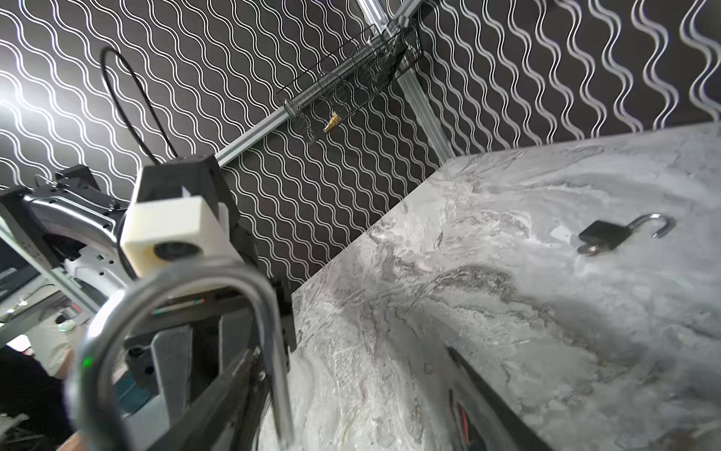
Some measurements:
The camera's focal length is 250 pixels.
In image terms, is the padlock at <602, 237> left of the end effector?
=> no
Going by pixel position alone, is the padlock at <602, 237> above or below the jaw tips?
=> above
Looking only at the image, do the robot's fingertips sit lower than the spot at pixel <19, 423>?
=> no
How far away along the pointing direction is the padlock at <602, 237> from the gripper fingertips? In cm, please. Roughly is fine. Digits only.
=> 17
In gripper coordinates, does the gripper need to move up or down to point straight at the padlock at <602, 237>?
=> down
